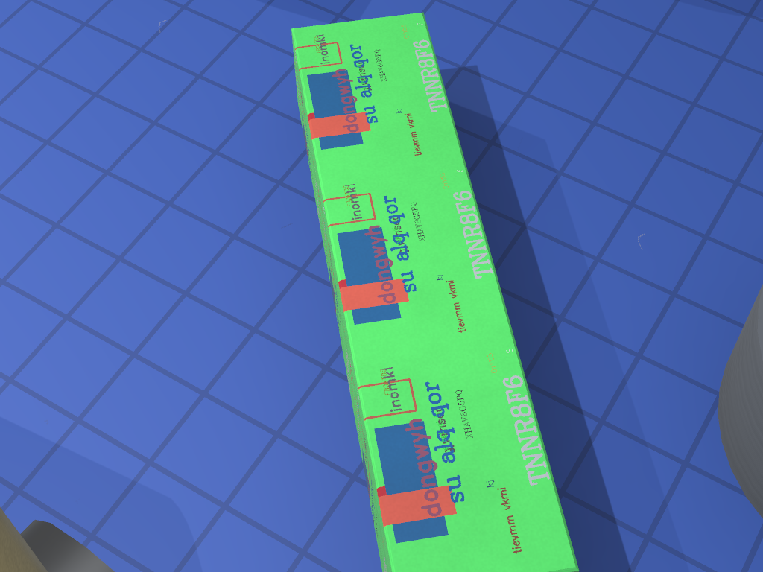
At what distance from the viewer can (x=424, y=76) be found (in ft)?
1.302

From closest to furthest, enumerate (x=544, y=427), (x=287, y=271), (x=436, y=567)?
1. (x=436, y=567)
2. (x=544, y=427)
3. (x=287, y=271)

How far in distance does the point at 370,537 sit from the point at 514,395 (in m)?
0.061

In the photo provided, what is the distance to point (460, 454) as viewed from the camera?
0.317 m

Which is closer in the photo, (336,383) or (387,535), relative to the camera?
(387,535)

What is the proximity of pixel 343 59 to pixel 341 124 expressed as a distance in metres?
0.030

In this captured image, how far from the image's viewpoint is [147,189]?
1.380 feet

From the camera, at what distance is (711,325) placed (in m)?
0.387

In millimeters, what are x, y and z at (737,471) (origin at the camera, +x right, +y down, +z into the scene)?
(106, 55, 354)

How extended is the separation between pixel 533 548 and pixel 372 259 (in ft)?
0.327

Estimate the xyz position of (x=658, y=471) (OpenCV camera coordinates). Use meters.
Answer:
(0.083, 0.056, 0.358)

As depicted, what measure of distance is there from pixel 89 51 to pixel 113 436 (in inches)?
6.65

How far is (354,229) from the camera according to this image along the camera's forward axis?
0.361m

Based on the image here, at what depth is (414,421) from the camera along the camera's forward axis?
0.323 m

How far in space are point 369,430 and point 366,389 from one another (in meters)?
0.012

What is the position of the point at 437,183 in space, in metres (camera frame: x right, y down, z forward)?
(0.018, -0.032, 0.371)

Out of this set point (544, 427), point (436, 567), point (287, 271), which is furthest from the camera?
point (287, 271)

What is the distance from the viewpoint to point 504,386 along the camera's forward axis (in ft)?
1.080

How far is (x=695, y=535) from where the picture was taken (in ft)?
1.134

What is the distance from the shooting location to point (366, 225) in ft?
1.186

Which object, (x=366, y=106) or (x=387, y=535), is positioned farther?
(x=366, y=106)

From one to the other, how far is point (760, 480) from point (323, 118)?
0.174 m

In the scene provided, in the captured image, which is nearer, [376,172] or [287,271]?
[376,172]
